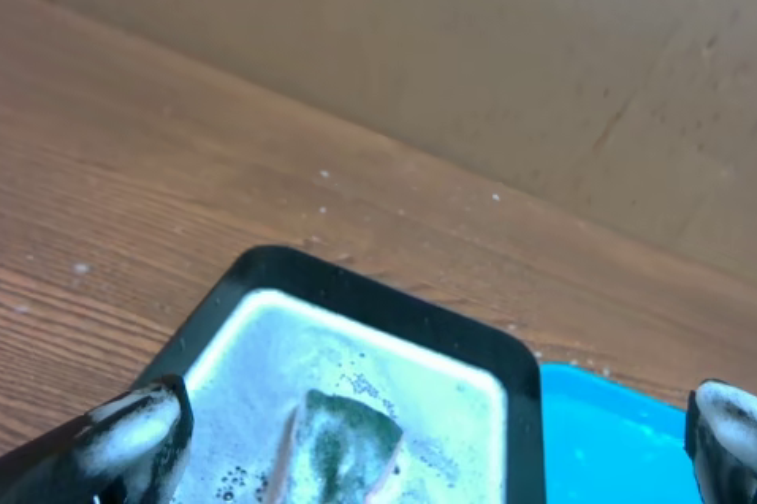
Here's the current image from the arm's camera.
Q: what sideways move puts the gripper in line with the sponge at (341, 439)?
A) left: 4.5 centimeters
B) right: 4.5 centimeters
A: A
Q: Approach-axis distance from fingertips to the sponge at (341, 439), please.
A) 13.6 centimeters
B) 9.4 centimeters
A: B
